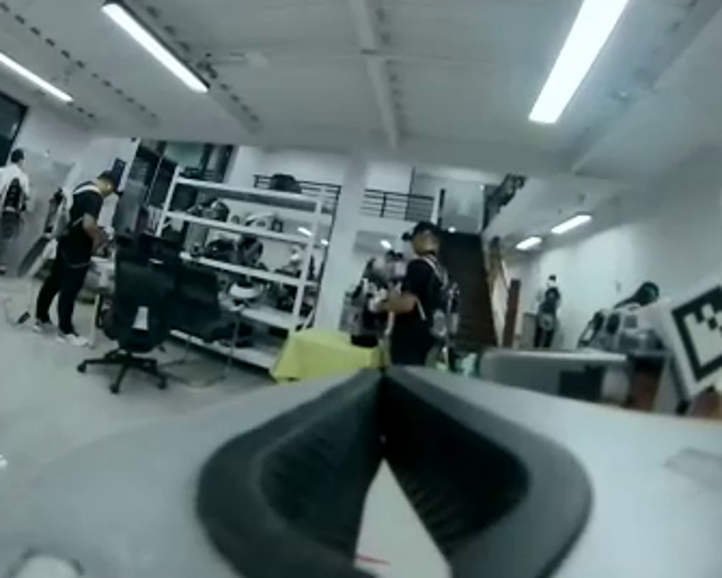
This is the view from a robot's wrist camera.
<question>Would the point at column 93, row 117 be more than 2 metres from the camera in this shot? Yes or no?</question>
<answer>Yes.</answer>
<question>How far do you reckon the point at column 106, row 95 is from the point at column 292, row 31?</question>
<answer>Around 3.57 metres.</answer>
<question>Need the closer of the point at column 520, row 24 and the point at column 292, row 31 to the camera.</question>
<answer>Closer: the point at column 520, row 24</answer>
